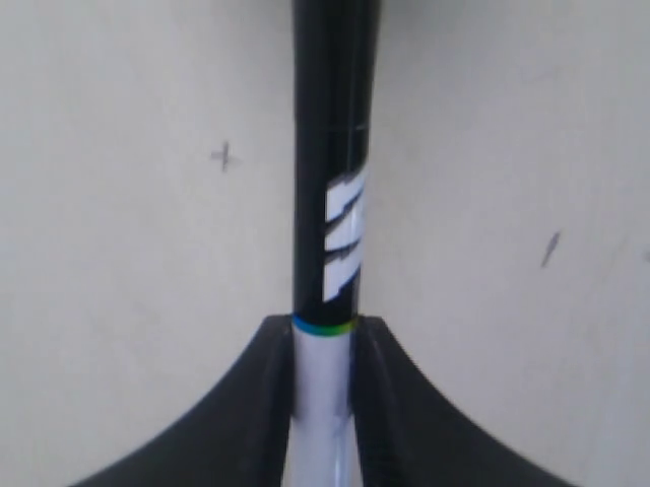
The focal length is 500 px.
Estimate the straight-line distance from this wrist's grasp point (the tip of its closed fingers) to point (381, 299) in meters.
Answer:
0.05

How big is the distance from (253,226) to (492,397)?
4.30 inches

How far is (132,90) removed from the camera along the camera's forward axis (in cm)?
13.7

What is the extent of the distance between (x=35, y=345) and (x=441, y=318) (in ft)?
0.46

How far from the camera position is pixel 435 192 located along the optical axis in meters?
0.15

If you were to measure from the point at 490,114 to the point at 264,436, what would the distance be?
0.356 feet

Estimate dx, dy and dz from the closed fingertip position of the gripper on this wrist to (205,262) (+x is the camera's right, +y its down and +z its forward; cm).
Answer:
(-3.9, -1.9, 4.0)

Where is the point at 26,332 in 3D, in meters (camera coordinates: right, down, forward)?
(-0.100, 0.037, 0.170)

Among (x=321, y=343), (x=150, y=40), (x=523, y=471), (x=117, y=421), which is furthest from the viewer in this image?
(x=117, y=421)

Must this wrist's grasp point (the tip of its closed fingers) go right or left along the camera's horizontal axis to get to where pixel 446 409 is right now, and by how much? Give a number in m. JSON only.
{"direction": "right", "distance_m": 0.018}

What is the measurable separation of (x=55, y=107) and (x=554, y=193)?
0.15m

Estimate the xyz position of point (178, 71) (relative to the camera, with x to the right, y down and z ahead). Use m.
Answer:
(-0.039, -0.040, 0.135)

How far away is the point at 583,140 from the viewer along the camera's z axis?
0.14 m

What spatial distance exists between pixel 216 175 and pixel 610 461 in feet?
0.62

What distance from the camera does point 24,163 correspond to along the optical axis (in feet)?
0.48

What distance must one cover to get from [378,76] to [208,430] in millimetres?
100

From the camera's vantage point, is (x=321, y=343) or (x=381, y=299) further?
(x=381, y=299)

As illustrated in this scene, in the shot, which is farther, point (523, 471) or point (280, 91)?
point (280, 91)

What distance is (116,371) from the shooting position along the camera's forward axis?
178 mm

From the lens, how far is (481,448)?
68 millimetres

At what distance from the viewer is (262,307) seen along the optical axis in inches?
6.59

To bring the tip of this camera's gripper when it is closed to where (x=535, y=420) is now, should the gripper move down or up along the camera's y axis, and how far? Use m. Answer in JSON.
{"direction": "down", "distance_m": 0.043}

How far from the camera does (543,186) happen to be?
0.15 meters

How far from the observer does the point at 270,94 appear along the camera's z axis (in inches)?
5.44

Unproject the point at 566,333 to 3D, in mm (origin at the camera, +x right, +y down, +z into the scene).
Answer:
(84, 39, 174)

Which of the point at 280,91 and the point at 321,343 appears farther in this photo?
the point at 280,91

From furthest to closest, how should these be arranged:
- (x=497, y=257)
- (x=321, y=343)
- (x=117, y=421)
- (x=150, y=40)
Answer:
(x=117, y=421) > (x=497, y=257) > (x=150, y=40) > (x=321, y=343)
